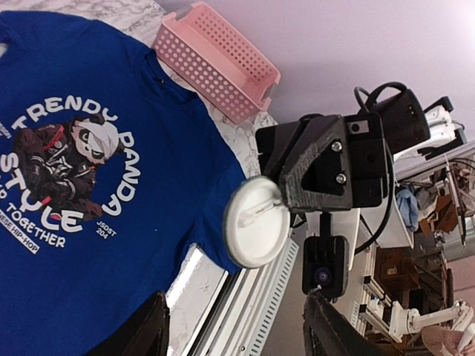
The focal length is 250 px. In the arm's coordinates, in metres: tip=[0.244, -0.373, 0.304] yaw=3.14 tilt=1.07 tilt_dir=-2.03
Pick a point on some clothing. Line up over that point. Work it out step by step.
Clothing: at (121, 174)
Going straight down, the gripper lands at: (104, 287)
Offset right in the image ≈ -0.001 m
Offset up in the image ≈ 0.170 m
Image right, in the arm's axes = (cos(yaw), sin(yaw)) = (cos(3.14), sin(3.14)) = (-1.000, 0.002)
Image up, in the arm's axes = (-sin(yaw), cos(yaw)) = (-0.002, -1.000)
Move = offset right × image right + offset up × image up = -0.001 × (-1.000, 0.002) + 0.170 × (-0.002, -1.000) = (0.001, -0.170) m
Target = tip + move = (0.244, -0.373) + (0.001, -0.170) = (0.245, -0.543) m
Length of the move = √(0.001² + (-0.170)²) = 0.170 m
Lined up before the move (within 0.02 m)? 0.170 ≥ 0.02, so no
